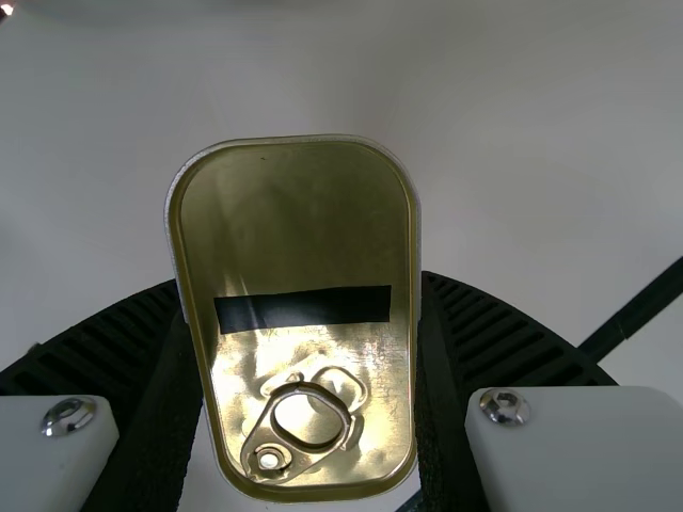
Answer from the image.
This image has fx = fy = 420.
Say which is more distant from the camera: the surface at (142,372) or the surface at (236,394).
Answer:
The surface at (236,394)
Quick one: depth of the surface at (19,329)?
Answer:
~26.8 centimetres
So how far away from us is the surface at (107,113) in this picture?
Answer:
~24.2 centimetres
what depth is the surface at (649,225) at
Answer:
~25.0 centimetres
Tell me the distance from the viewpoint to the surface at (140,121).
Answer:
~24.3 centimetres
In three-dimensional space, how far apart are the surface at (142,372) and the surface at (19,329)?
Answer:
~25.5 centimetres
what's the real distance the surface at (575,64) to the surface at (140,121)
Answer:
~25.1 centimetres
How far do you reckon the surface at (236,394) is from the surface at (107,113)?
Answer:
~21.3 centimetres
